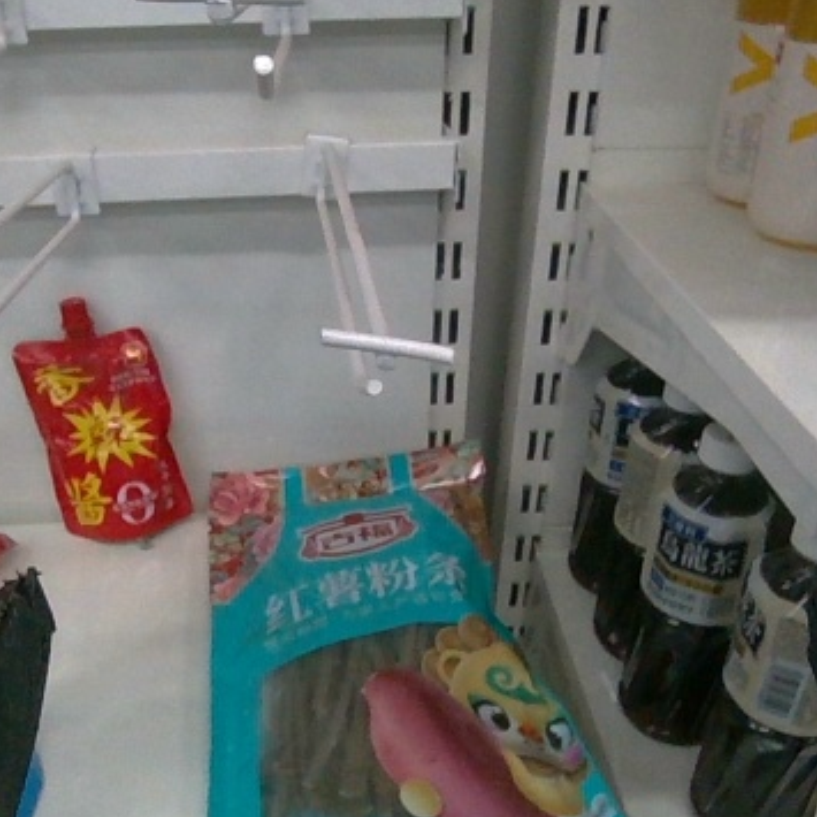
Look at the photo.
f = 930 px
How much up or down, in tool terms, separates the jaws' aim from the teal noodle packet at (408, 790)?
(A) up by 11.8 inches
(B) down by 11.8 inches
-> (B)
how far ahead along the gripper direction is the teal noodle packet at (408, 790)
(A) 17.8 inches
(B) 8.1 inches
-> (B)
